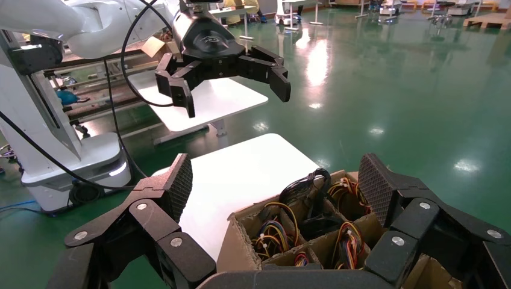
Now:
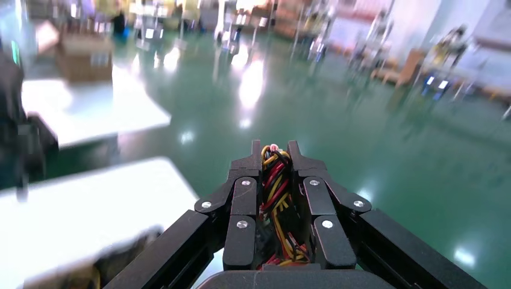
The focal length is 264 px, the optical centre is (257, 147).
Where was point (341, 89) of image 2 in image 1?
[425, 48]
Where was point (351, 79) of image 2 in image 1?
[436, 35]
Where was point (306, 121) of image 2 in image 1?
[391, 88]
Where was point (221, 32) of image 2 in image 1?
[282, 16]
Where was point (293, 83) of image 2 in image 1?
[367, 52]
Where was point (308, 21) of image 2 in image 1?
out of view
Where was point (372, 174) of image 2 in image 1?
[485, 135]
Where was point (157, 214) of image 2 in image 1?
[284, 178]
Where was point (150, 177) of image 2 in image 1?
[267, 148]
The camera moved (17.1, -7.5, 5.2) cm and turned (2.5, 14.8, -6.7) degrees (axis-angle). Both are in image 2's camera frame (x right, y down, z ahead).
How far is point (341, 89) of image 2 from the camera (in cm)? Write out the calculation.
Same point in image 1: (425, 48)
Lens distortion: small
Corrected for the turn = (425, 48) rotated by (-2.5, -14.8, 6.7) degrees = (348, 86)
Parallax in x = 348 - 341 = 7 px, too small to triangulate
Depth by eye: about 513.3 cm
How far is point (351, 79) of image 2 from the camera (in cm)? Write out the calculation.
Same point in image 1: (436, 35)
Lens distortion: small
Corrected for the turn = (436, 35) rotated by (-2.5, -14.8, 6.7) degrees = (357, 76)
Parallax in x = 357 - 351 = 6 px, too small to triangulate
Depth by eye: about 607.6 cm
